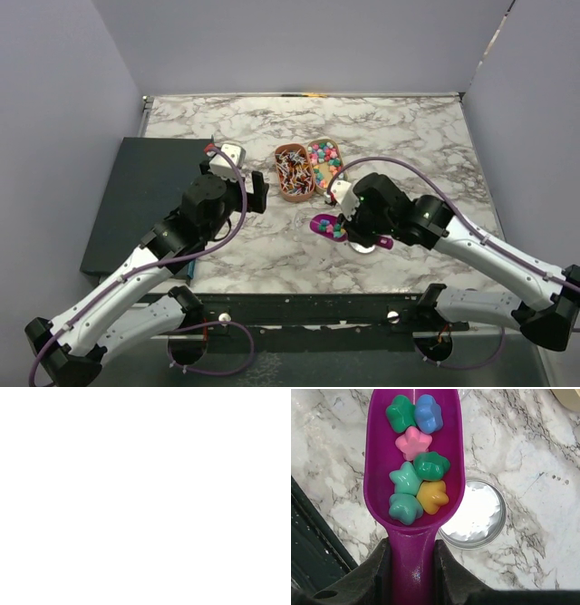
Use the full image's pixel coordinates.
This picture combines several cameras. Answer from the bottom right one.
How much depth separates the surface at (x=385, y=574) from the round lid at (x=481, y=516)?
21.6 cm
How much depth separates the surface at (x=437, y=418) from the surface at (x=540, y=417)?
13.6 cm
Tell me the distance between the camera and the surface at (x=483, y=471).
30.5 cm
